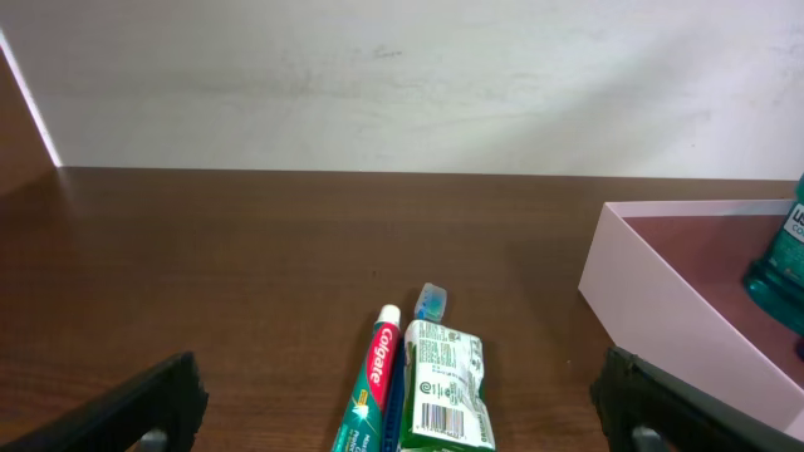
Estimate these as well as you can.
Prompt: Report fingertip-to-teal mouthwash bottle range. In millimeters, please. Digits only.
Response: 411

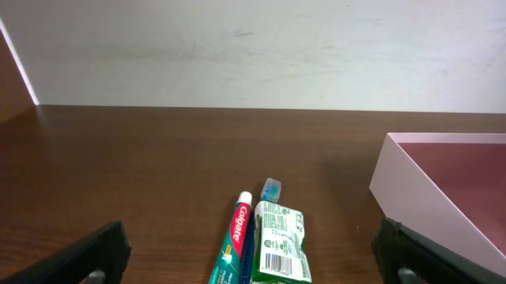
Prompt: Report fingertip-to-box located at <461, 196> range. In millimeters, please. Digits only.
Response: 396

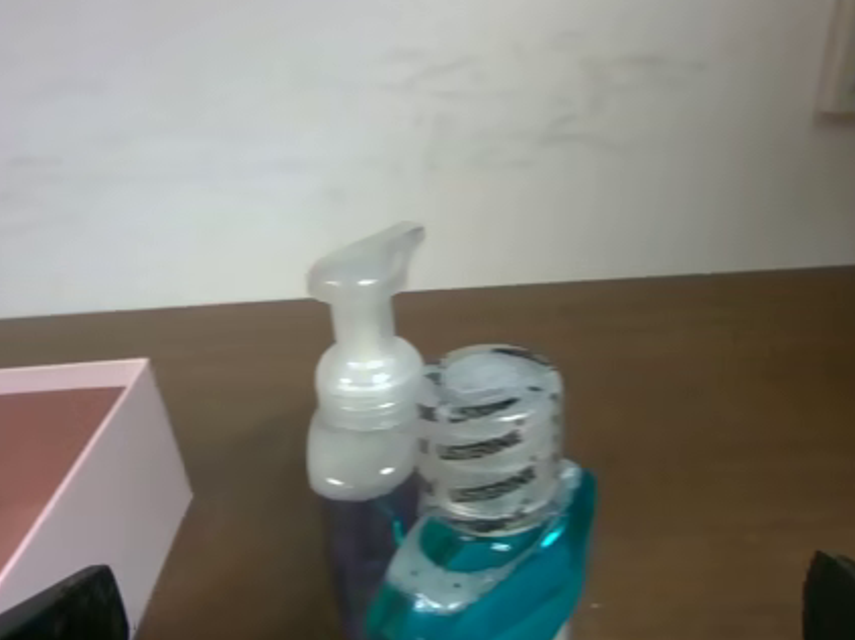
Prompt: Report fingertip-to-blue Listerine bottle located at <473, 606> range. In millimeters, please. Digits only.
Response: 52

